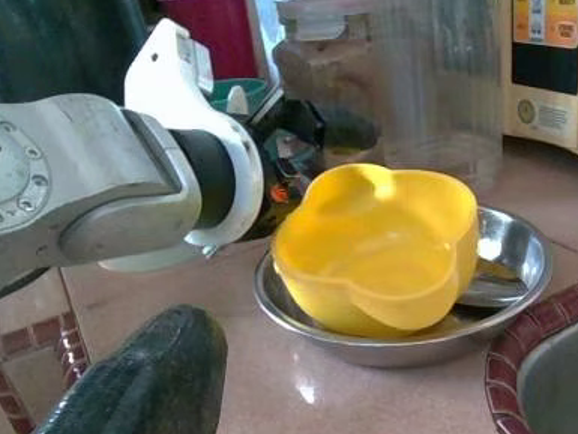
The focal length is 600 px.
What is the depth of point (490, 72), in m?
0.430
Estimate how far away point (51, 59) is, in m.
0.435
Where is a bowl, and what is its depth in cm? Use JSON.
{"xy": [376, 250], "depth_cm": 35.4}
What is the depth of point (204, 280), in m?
0.407
